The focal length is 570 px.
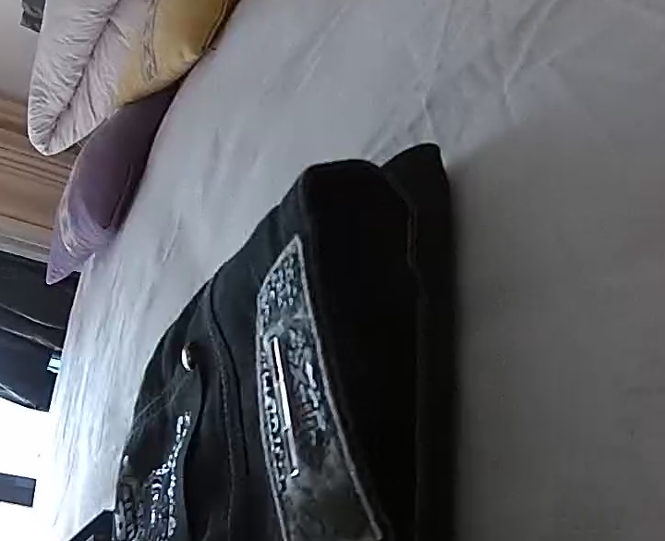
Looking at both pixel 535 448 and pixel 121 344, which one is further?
pixel 121 344

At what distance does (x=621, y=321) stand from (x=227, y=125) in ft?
1.651

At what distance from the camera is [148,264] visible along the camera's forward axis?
2.154ft

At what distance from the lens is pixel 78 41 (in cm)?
140.1

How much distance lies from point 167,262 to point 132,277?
0.589ft

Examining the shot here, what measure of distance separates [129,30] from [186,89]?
0.665m

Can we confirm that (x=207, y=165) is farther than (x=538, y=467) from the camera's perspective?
Yes

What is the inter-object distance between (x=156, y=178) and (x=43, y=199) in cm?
181.5

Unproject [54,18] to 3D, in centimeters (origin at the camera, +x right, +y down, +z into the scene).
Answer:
(-78.6, -77.2, 138.8)

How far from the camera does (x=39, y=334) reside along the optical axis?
6.093 feet

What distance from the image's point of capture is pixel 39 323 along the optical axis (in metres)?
1.853

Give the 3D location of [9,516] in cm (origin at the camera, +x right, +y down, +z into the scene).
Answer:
(-174.3, 118.7, 244.7)

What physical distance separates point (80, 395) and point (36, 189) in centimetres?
186.7

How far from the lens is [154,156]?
95.0cm

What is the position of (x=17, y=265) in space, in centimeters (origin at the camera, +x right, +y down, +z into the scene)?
(-132.8, -8.6, 215.3)

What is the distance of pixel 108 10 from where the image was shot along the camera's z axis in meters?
1.349

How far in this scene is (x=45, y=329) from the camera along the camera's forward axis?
186.1 cm

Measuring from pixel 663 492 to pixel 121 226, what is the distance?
103.1 centimetres

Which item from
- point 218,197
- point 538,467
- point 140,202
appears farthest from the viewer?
point 140,202

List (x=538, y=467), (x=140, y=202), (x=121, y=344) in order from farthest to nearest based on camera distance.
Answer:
(x=140, y=202) → (x=121, y=344) → (x=538, y=467)

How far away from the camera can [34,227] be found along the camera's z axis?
2.287m

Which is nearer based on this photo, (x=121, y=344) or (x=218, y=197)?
(x=218, y=197)

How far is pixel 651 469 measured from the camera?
0.101 m
